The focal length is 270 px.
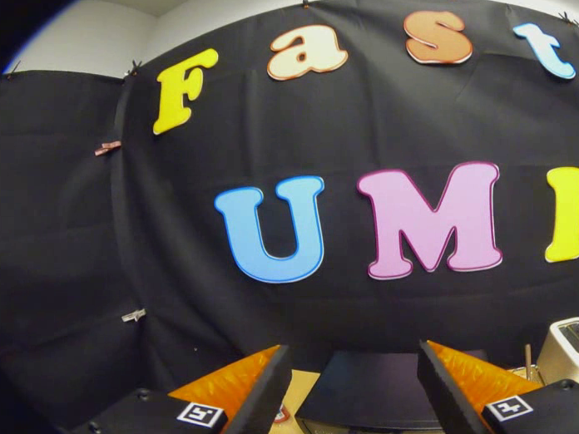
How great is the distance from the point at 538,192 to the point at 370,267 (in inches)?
19.64

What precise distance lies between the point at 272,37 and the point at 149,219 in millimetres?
789

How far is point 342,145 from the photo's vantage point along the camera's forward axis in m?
0.62

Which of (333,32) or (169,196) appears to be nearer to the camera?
(333,32)

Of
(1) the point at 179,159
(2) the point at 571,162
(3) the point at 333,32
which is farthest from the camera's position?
(1) the point at 179,159

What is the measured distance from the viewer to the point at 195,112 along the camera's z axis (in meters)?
0.77

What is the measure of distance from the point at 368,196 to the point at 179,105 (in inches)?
28.15

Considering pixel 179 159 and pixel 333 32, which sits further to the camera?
pixel 179 159

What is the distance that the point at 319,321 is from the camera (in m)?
0.72

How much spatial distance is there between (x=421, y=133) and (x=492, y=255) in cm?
39.0

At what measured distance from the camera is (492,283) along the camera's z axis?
514 mm

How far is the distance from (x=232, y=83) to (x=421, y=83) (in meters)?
0.54

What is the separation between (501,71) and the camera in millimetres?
430

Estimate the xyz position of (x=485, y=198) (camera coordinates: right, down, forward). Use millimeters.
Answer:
(450, -56, 503)

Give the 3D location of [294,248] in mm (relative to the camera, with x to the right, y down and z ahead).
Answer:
(11, 94, 711)

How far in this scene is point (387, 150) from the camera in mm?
586

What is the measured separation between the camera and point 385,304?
635 mm

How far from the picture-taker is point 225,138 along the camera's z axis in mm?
737

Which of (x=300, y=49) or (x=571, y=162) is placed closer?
(x=571, y=162)

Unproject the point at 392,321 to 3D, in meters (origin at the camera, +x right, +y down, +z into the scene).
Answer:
(0.264, 0.326, 0.633)

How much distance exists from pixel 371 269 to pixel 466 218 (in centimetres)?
27.8

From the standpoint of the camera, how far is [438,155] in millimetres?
540

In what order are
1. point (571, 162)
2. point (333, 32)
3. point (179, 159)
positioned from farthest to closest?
1. point (179, 159)
2. point (333, 32)
3. point (571, 162)
